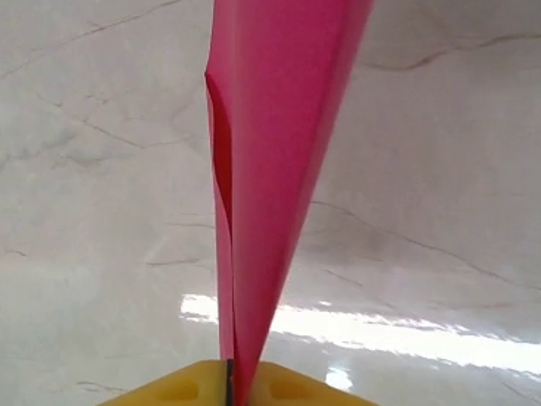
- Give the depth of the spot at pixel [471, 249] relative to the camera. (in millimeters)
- 196 millimeters
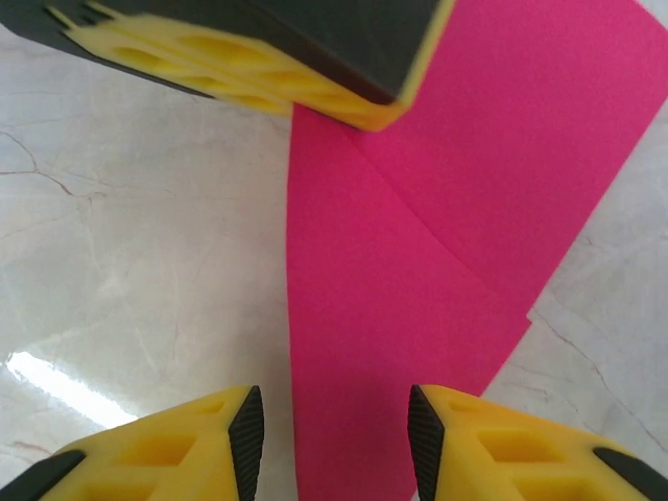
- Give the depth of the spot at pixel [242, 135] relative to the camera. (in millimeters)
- 118 millimeters
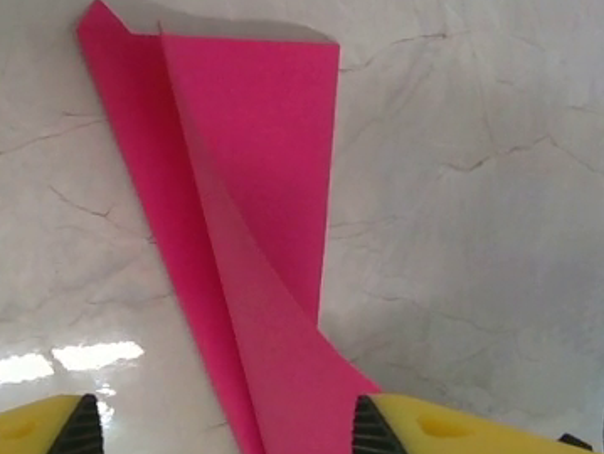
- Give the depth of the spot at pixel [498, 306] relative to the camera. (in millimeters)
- 290 millimeters
